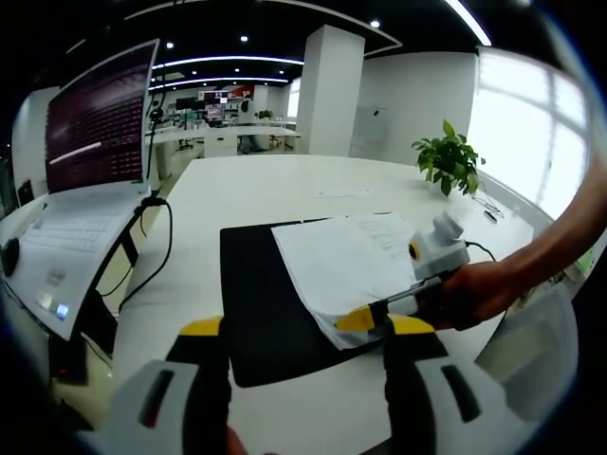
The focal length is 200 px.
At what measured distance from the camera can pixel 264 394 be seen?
155mm

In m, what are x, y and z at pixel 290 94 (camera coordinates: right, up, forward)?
(-0.542, 4.765, 6.007)

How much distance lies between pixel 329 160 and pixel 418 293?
99.9cm

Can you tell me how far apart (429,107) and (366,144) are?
4.736 ft

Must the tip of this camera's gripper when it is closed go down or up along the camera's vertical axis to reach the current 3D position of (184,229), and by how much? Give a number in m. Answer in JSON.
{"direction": "up", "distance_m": 0.053}

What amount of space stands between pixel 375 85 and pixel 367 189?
3.343m

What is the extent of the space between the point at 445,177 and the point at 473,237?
366 millimetres

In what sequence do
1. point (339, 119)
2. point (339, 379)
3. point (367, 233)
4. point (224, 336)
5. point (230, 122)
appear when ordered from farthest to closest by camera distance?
1. point (230, 122)
2. point (339, 119)
3. point (367, 233)
4. point (339, 379)
5. point (224, 336)

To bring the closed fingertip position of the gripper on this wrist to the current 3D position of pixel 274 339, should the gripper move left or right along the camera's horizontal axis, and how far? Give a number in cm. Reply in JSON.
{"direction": "left", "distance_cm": 4.2}

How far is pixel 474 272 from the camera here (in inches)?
6.43

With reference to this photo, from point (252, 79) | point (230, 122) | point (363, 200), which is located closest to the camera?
point (363, 200)

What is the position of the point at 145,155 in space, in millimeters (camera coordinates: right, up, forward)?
(-229, 102, 203)

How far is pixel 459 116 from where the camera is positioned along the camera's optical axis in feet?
5.538

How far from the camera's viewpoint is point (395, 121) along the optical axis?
2.640 m

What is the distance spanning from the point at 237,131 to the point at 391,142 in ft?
7.713

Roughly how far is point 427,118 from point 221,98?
177.83 inches

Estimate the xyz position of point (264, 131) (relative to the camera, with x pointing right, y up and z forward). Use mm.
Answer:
(-551, 1270, 2388)

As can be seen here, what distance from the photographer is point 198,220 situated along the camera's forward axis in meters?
0.429

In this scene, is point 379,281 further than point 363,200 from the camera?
No

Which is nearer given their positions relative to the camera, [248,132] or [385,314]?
[385,314]

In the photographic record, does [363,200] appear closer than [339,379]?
No

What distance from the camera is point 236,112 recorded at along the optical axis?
4.132 metres

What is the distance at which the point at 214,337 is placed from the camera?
0.074 meters

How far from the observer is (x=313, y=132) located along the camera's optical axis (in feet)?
8.948

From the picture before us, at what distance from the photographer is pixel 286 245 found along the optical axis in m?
0.384

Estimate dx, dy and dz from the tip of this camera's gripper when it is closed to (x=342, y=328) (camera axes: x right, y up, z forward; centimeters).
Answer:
(4.2, -6.6, 10.6)

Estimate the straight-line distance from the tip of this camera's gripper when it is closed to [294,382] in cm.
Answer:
12.9
